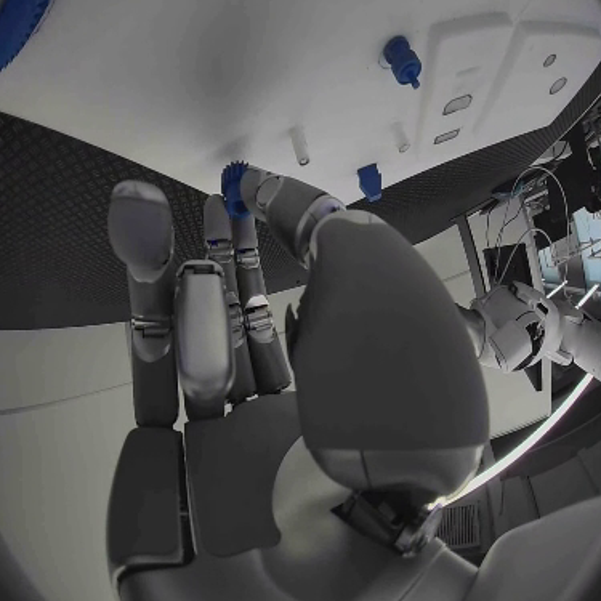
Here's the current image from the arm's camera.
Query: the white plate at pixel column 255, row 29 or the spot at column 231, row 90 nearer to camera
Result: white plate at pixel column 255, row 29
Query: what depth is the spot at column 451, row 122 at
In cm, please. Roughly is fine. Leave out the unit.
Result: 13
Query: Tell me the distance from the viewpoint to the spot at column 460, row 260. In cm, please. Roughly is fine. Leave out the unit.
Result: 113
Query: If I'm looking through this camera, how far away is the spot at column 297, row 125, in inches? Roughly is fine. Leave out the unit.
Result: 5
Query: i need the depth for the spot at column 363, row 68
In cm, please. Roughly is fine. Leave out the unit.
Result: 8
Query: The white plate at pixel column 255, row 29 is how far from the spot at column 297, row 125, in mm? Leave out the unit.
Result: 62
